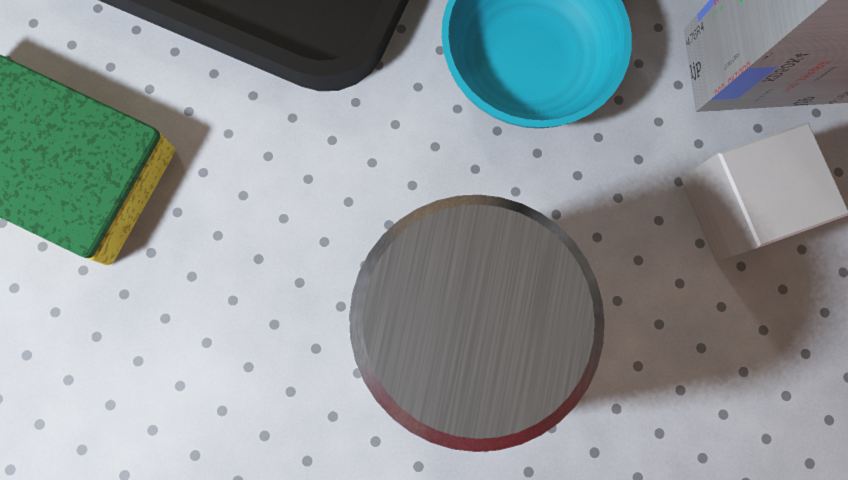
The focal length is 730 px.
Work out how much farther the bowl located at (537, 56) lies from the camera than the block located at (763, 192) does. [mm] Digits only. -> 45
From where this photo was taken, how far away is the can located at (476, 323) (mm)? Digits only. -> 207
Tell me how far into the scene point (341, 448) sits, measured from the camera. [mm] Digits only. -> 306
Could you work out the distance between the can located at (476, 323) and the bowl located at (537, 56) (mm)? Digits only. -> 171
